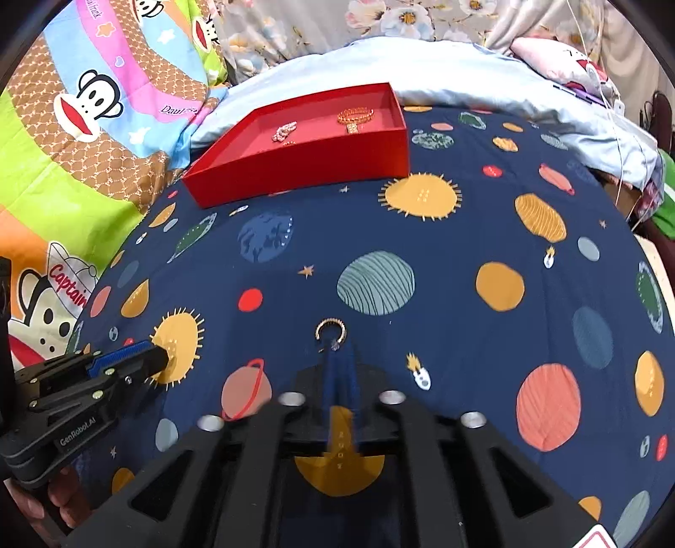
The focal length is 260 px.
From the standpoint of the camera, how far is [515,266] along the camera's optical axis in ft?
0.480

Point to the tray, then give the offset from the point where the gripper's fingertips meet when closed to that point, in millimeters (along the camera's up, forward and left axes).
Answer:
(304,155), offset (151, 83, 32)

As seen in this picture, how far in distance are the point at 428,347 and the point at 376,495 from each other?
3.22 inches

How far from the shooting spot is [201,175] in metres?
0.232

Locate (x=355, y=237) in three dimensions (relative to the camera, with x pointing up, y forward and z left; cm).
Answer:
(3.4, 19.0, -1.2)

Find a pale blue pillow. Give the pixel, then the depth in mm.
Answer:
(464, 75), 386 mm

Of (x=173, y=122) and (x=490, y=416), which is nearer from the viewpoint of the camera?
(x=490, y=416)

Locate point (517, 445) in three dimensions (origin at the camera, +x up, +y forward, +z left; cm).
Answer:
(-8.0, 8.8, -8.8)

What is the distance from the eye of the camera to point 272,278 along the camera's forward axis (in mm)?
185

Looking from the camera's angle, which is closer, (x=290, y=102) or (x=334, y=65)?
(x=290, y=102)

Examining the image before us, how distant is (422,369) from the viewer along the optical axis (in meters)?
0.126

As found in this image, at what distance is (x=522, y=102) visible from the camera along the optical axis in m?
0.284

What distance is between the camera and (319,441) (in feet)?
0.217

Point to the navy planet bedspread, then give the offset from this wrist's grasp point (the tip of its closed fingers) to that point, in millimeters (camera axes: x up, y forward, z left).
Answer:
(379, 235), offset (71, 56, -28)

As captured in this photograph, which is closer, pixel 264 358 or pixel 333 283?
pixel 264 358

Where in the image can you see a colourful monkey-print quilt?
(75, 139)

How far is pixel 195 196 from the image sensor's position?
25.8 centimetres

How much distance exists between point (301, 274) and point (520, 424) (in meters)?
0.166

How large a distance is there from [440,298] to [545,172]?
21.9 cm

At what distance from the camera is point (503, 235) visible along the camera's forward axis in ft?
0.534

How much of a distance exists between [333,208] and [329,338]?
11.5 centimetres
